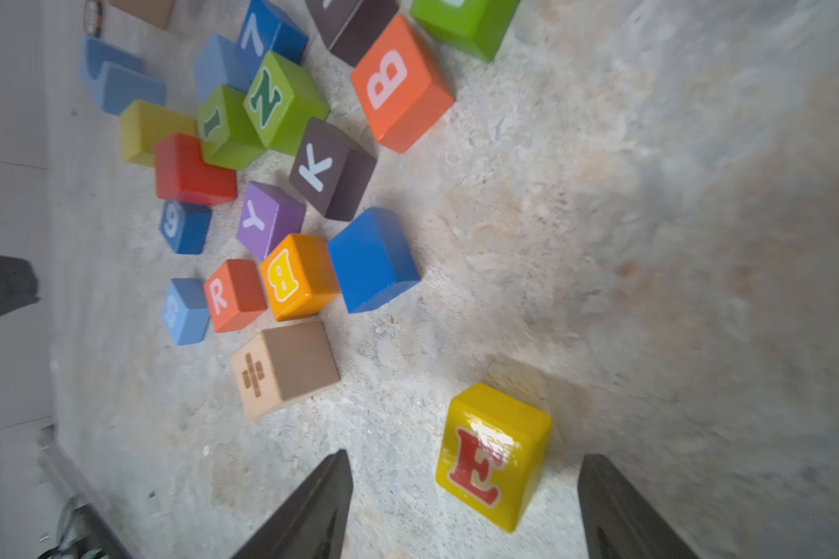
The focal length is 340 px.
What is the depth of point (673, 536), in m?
0.07
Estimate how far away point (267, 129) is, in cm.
15.3
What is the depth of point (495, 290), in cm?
12.1
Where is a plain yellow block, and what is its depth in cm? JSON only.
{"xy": [146, 121], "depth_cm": 20.6}
